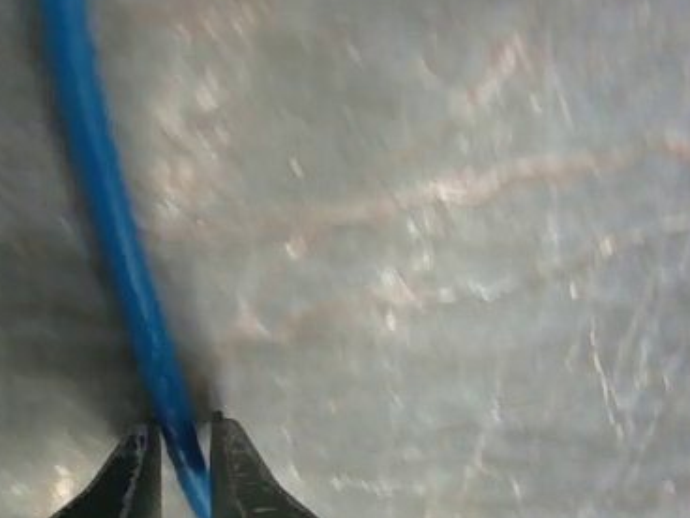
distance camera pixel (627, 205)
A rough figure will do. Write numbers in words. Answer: sixteen centimetres
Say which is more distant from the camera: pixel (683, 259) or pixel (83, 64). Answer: pixel (683, 259)
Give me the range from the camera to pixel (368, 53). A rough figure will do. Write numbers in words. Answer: thirteen centimetres
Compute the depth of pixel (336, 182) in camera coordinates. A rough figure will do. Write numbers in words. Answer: thirteen centimetres
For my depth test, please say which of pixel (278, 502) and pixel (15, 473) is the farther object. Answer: pixel (15, 473)
